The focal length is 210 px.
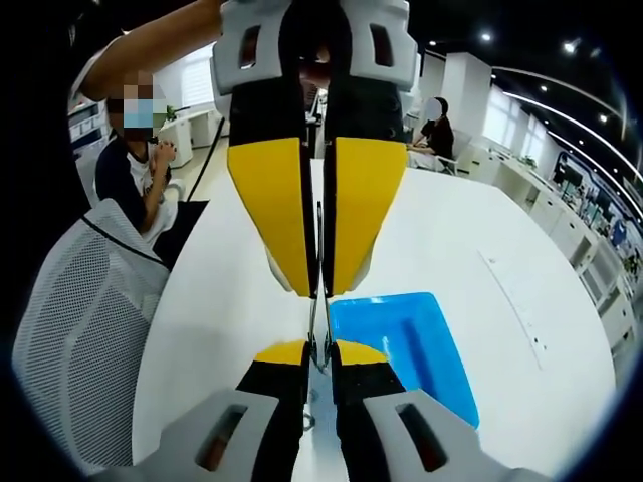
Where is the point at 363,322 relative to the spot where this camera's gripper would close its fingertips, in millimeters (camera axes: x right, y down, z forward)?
(39, 24, 97)

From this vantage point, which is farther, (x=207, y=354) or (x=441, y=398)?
(x=207, y=354)

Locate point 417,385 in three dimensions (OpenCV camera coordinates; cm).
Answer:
(10.1, 15.0, 17.7)

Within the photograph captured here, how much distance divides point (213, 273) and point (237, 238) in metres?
0.082

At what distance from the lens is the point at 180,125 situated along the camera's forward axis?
2234 millimetres

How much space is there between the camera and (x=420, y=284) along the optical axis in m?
0.291

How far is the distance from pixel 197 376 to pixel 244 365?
0.188ft

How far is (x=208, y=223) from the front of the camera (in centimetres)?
36.2

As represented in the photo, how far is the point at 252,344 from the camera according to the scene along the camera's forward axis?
20.6cm

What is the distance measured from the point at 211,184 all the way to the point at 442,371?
2.526m

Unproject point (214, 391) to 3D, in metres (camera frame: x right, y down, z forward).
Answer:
(-0.111, 0.148, 0.157)

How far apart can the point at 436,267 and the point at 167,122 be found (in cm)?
419.9

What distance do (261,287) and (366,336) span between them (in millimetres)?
145

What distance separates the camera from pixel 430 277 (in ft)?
0.993

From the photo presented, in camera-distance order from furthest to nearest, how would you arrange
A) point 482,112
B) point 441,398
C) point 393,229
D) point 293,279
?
point 482,112 > point 393,229 > point 441,398 > point 293,279

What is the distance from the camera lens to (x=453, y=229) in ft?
1.363

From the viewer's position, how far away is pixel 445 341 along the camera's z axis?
0.568 ft

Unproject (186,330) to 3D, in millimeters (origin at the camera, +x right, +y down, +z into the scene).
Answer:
(-166, 103, 202)

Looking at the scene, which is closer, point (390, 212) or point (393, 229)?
point (393, 229)

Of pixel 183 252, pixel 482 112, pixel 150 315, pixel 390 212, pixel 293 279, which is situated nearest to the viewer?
pixel 293 279

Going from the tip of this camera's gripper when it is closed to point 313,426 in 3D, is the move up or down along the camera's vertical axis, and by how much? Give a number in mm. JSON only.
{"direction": "down", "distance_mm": 108}

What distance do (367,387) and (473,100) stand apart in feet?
15.390

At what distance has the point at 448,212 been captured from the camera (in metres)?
0.475

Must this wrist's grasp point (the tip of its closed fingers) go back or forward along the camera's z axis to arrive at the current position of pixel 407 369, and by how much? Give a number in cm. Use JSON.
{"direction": "forward", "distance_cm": 6.7}

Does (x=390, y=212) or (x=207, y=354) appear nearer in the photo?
(x=207, y=354)

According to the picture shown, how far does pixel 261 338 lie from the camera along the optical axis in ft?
0.699

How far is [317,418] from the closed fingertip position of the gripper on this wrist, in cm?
10.6
